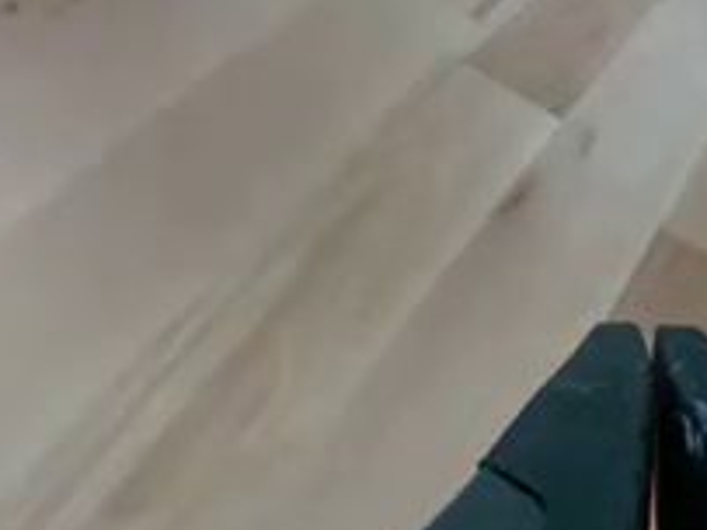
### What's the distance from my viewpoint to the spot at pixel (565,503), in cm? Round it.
7 cm.

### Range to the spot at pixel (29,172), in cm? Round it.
30 cm.

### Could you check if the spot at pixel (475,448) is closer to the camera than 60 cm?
Yep.

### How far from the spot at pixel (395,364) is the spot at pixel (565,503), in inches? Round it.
9 in.

